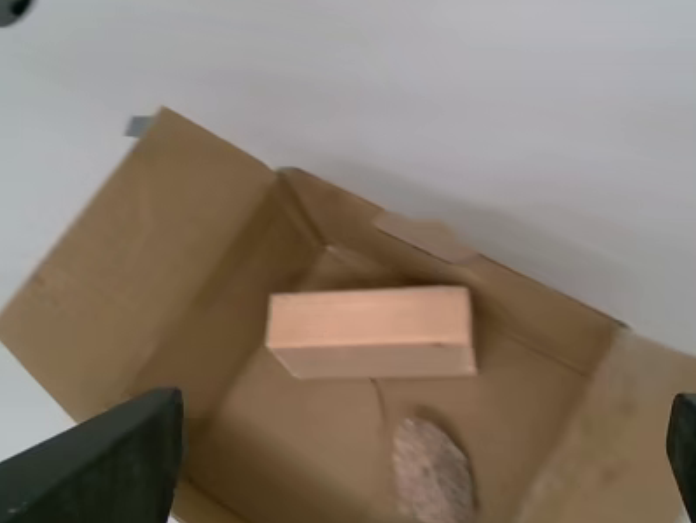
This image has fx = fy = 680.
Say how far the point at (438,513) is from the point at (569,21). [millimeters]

477mm

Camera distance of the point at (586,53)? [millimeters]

638mm

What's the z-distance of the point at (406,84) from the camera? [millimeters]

681mm

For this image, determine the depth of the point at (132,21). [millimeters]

839mm

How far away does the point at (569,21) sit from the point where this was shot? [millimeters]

660mm

